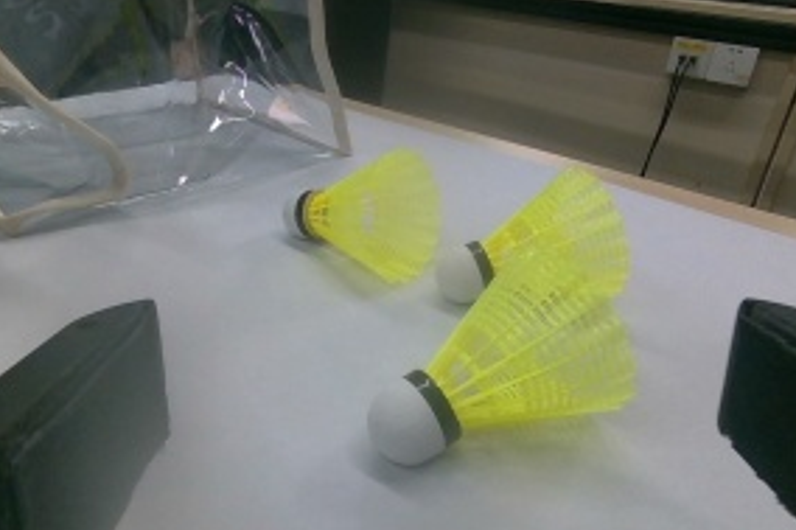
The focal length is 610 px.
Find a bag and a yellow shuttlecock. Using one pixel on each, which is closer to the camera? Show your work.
Bag: pixel (147, 37), depth: about 33.9 cm
Yellow shuttlecock: pixel (374, 214), depth: about 30.7 cm
Compare the depths: 30.7 < 33.9
Answer: yellow shuttlecock
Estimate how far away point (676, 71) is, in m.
1.33
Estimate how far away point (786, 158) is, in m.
1.29
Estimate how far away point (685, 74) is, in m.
1.33
